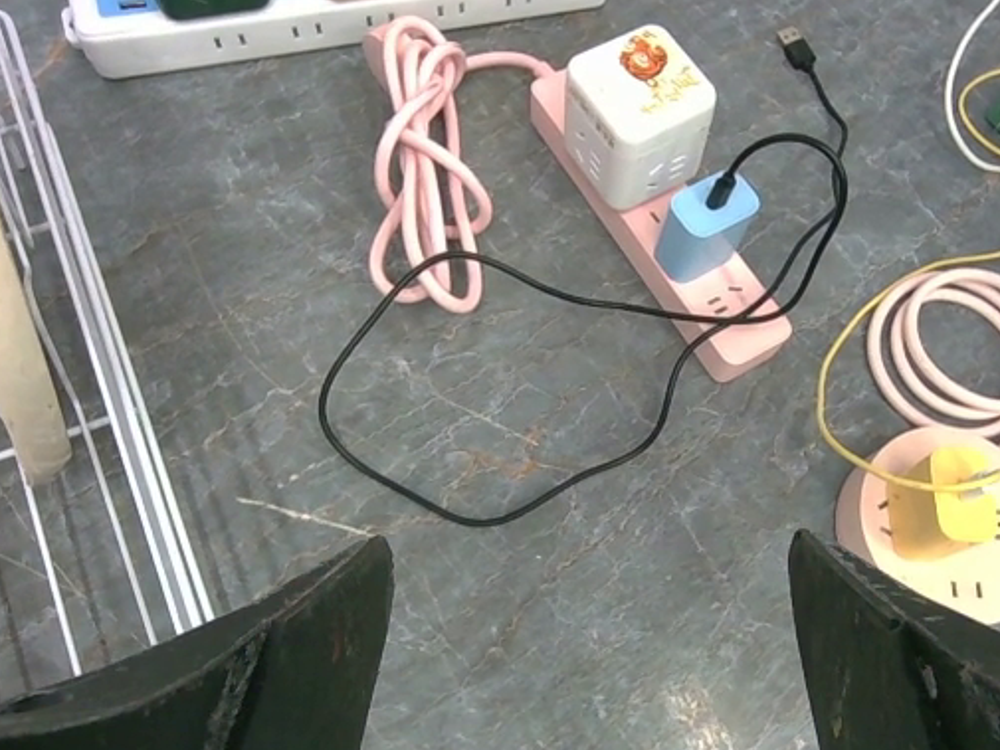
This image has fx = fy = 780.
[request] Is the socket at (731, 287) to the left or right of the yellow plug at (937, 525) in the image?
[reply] Left.
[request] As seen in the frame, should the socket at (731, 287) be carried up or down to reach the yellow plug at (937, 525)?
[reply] Down.
